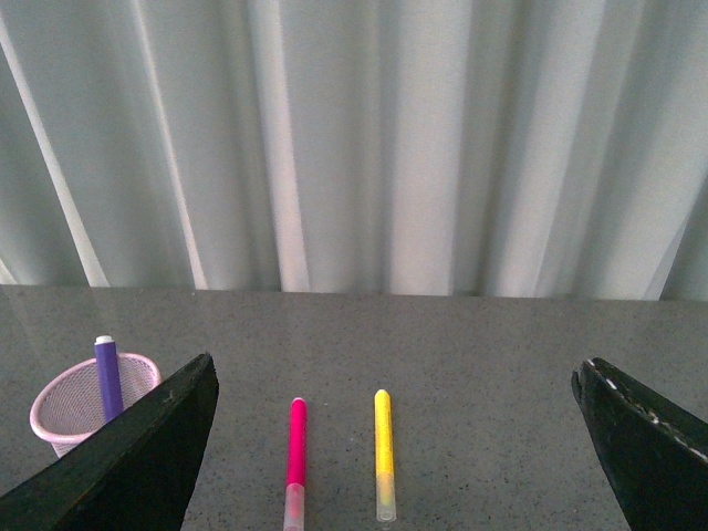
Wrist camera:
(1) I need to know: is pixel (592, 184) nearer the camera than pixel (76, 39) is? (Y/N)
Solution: N
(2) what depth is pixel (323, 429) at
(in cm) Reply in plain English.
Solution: 43.4 centimetres from the camera.
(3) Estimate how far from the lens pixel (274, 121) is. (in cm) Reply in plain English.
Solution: Estimated at 53.2 centimetres.
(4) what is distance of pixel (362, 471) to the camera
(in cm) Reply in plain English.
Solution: The camera is 39.1 centimetres from pixel (362, 471).
